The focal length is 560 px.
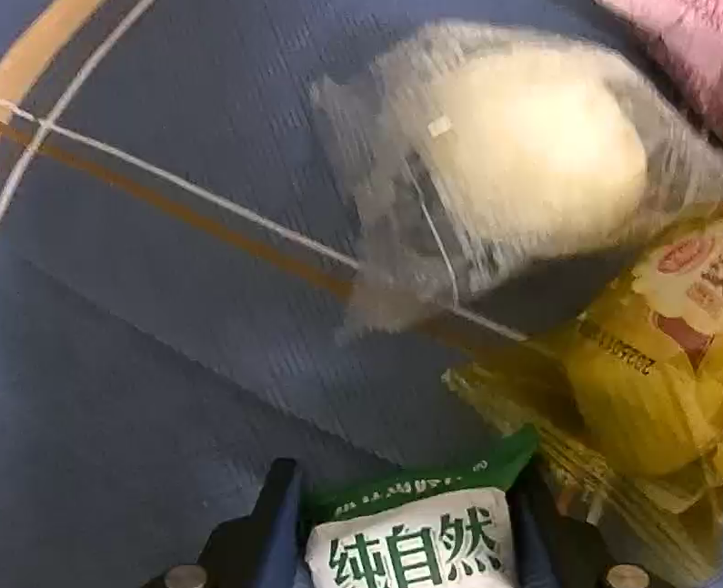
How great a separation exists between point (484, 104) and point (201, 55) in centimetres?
10.4

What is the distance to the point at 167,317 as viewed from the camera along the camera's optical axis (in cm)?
14.6

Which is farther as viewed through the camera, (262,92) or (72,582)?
(262,92)

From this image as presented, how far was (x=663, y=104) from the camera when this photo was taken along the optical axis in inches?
4.63

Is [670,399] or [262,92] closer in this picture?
[670,399]

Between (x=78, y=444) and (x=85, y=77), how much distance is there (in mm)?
123

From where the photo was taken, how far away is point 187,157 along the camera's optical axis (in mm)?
159

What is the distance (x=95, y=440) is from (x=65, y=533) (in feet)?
0.095

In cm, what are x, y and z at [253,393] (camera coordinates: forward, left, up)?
(14.1, 2.8, -2.5)

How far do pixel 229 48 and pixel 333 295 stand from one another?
0.306 ft

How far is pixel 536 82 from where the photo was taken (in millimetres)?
114

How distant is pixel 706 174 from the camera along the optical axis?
0.381ft

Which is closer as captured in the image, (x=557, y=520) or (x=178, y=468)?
(x=557, y=520)

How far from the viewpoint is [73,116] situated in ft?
0.541

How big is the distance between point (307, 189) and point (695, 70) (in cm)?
12.9

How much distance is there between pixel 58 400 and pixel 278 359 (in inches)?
2.58

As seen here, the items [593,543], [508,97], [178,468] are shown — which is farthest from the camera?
[178,468]

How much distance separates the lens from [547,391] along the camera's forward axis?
4.49 inches

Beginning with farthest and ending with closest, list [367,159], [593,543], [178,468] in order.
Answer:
[367,159], [178,468], [593,543]

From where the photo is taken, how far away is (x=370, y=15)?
17.5 centimetres

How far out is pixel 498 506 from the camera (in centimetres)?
9.7

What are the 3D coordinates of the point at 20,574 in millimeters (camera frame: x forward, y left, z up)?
(125, 101, -78)

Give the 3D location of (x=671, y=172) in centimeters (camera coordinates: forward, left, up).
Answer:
(11.8, -7.4, 3.1)
